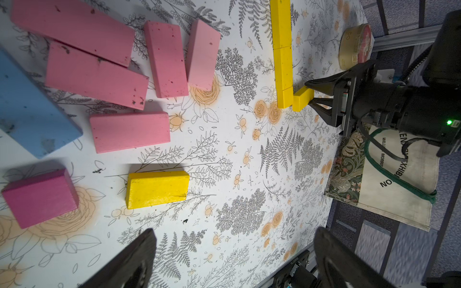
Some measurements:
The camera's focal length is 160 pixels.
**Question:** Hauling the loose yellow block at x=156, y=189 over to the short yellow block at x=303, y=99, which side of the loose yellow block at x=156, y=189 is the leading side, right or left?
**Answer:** right

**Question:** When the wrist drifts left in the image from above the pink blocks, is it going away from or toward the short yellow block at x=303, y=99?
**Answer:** away from

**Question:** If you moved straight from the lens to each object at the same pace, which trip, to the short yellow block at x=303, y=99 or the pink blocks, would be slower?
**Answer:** the short yellow block

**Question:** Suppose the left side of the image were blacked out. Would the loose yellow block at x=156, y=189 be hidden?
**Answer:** yes

